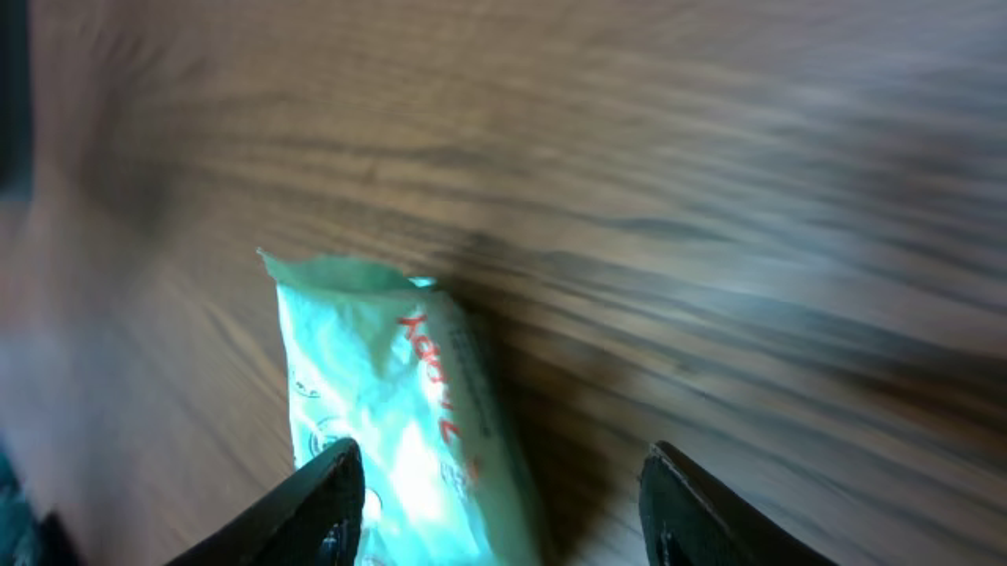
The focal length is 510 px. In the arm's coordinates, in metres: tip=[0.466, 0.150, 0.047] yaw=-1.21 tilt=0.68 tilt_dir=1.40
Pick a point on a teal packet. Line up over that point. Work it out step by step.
Teal packet: at (386, 371)
Spot straight below the gripper: (614, 391)
Offset right in the image ≈ -0.045 m
Offset up in the image ≈ 0.007 m
Image right, in the arm's axes = (cos(yaw), sin(yaw)) = (cos(-1.21), sin(-1.21)) = (0.353, -0.936)
Image up, in the arm's axes = (-sin(yaw), cos(yaw)) = (0.936, 0.353)
Move = offset right × image right + offset up × image up = -0.045 × (0.353, -0.936) + 0.007 × (0.936, 0.353) = (-0.009, 0.045) m
New position = tip + move = (0.466, 0.150) + (-0.009, 0.045) = (0.457, 0.195) m
Distance to move = √((-0.009)² + 0.045²) = 0.046 m
Lined up before the move (within 0.02 m)? 0.046 ≥ 0.02, so no
